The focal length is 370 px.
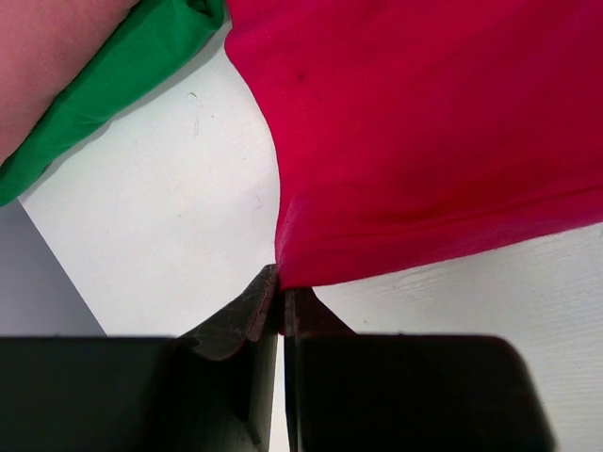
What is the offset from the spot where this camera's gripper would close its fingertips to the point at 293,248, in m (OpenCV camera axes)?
(0.004, -0.009, 0.023)

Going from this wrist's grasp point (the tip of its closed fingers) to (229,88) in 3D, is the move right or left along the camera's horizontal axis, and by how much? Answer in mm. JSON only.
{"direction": "left", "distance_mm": 29}

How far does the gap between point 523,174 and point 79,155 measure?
0.259m

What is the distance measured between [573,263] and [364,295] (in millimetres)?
95

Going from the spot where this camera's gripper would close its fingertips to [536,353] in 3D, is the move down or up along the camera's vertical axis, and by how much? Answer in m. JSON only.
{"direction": "down", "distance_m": 0.041}

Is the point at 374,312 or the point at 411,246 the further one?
the point at 374,312

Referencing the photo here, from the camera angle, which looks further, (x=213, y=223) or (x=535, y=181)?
(x=213, y=223)

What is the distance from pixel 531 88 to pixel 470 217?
5.4cm

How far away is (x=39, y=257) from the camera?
335 millimetres

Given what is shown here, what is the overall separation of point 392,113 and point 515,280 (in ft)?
0.306

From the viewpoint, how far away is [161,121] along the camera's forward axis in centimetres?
20.9

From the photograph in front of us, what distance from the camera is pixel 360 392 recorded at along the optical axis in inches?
1.22

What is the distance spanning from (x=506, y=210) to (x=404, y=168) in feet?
0.150

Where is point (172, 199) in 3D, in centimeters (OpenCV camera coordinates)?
(-7.7, -2.0, 22.7)

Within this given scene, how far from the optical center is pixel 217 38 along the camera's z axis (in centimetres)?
17.8

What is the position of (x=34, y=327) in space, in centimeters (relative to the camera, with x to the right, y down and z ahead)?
(-23.1, 8.4, 31.9)

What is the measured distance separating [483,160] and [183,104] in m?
0.153

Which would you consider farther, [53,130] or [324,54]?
[53,130]

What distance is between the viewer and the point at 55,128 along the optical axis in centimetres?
20.8

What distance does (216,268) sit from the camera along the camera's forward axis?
0.234m

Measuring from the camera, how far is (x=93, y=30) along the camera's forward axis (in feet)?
0.519

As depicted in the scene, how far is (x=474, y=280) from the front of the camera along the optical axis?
172 mm

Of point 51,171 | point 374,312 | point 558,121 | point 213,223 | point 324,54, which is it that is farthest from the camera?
point 51,171

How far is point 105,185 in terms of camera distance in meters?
0.246

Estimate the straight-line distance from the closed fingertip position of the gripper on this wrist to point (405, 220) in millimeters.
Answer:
61

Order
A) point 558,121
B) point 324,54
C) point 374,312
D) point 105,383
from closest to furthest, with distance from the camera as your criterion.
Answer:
1. point 105,383
2. point 558,121
3. point 324,54
4. point 374,312

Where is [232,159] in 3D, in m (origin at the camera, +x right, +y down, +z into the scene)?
(-0.035, -0.039, 0.200)
